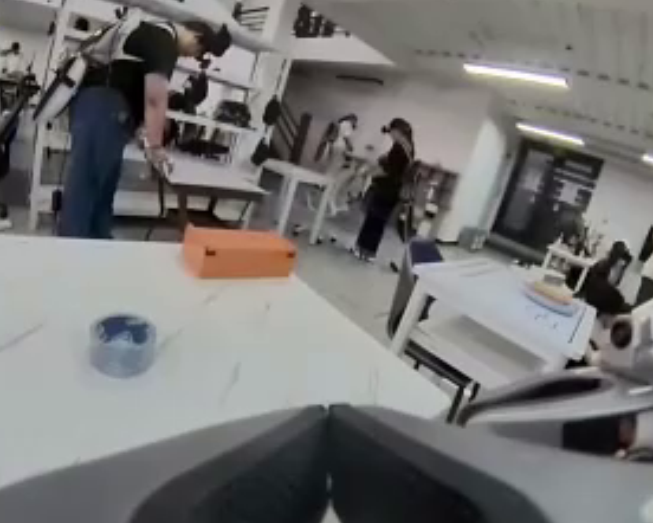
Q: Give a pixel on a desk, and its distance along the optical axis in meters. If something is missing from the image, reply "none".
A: <27, 391>, 0.33 m
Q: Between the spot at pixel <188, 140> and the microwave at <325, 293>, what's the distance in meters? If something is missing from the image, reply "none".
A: none
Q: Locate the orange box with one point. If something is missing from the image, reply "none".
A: <237, 254>
